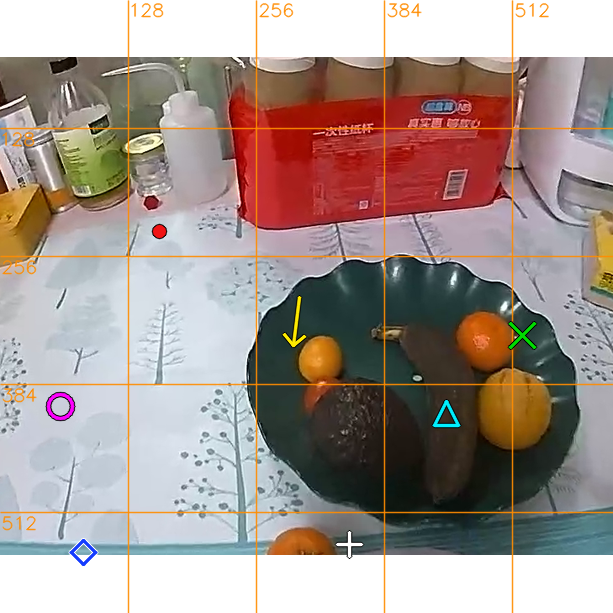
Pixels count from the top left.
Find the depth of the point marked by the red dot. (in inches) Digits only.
21.4
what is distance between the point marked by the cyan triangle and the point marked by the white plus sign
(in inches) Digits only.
4.0
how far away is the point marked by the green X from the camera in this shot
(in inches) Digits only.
15.4
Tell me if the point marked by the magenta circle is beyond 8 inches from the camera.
Yes
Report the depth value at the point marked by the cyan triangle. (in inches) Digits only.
12.3
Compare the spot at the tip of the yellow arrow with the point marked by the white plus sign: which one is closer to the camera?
point marked by the white plus sign
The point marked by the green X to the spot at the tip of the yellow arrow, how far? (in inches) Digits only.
7.2
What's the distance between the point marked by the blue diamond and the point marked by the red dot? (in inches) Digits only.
13.9
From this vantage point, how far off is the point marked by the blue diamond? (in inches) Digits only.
11.3
